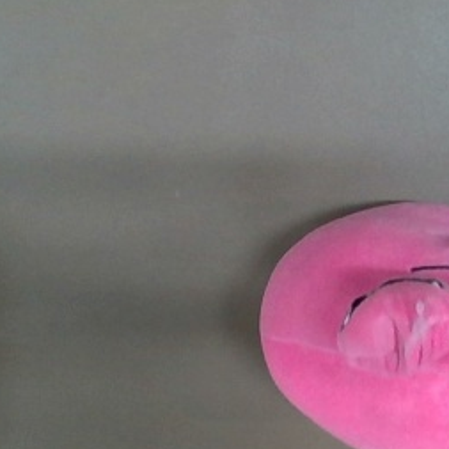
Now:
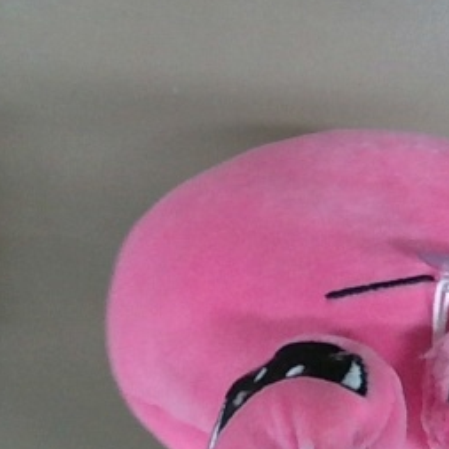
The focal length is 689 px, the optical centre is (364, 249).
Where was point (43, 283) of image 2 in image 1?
[49, 387]
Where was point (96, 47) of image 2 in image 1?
[98, 156]
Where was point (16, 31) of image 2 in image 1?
[19, 145]
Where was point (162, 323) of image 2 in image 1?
moved
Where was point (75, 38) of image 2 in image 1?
[77, 149]
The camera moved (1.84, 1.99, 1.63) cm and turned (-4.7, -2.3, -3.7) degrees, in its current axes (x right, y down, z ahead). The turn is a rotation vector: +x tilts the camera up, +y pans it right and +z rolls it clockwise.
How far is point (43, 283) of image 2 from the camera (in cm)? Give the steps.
Same point in image 1: (49, 387)
Lens distortion: small
Corrected for the turn = (49, 387) rotated by (4.7, 2.3, 3.7) degrees = (79, 308)
Shift in x = 79 - 43 = 36 px
Pixels from centre = 79 - 364 = -285 px
Depth = (focal length · move right - pixels from centre · move ahead) / shift = (689 · 1.84 - (-285) · 1.63) / 36 = (1267.76 - (-464.55)) / 36 = 1732.31 / 36 = 48.1 cm
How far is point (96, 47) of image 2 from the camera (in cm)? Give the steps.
Same point in image 1: (98, 156)
Lens distortion: small
Corrected for the turn = (98, 156) rotated by (4.7, 2.3, 3.7) degrees = (134, 83)
Shift in x = 134 - 96 = 38 px
Pixels from centre = 134 - 364 = -230 px
Depth = (focal length · move right - pixels from centre · move ahead) / shift = (689 · 1.84 - (-230) · 1.63) / 38 = (1267.76 - (-374.9)) / 38 = 1642.66 / 38 = 43.2 cm
